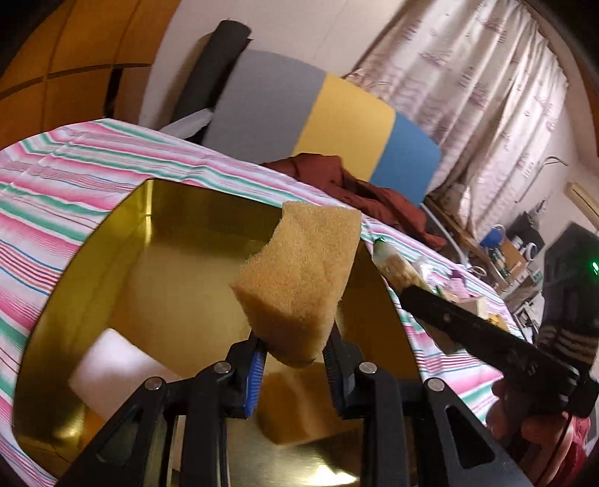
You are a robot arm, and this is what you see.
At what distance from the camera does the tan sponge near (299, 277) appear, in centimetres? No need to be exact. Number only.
7
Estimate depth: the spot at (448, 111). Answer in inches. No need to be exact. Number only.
38
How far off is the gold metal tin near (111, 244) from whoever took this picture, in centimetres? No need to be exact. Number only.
16
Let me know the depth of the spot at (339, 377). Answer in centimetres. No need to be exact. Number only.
7
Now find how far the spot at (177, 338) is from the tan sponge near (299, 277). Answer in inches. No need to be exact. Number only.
5
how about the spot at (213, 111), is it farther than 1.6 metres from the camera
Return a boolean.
False
